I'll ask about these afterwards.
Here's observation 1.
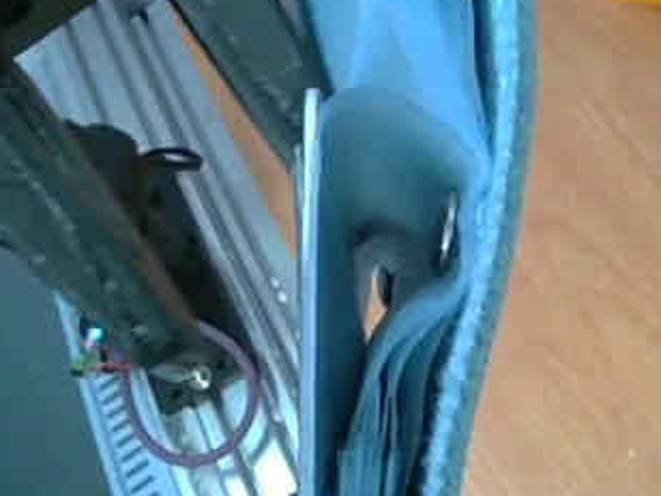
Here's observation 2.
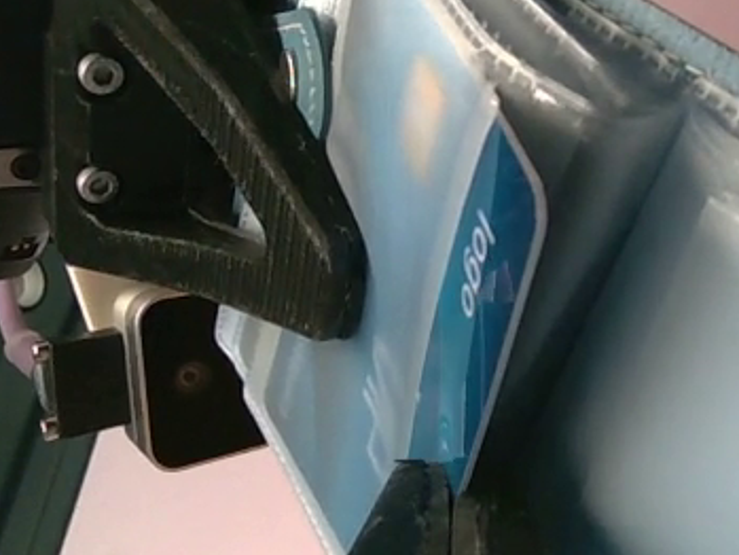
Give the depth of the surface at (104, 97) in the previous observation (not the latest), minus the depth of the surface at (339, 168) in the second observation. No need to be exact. 0.58 m
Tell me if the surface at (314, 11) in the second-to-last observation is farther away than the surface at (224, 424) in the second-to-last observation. Nope
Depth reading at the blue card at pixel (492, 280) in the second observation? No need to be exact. 0.08 m
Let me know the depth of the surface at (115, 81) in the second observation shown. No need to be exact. 0.14 m
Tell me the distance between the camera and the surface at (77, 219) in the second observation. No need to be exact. 0.15 m
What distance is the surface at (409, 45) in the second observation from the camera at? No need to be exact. 0.09 m
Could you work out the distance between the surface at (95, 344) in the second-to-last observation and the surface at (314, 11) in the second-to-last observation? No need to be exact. 0.51 m
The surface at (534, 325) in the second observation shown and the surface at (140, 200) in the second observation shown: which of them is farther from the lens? The surface at (140, 200) in the second observation shown
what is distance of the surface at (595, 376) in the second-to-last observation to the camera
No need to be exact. 0.45 m
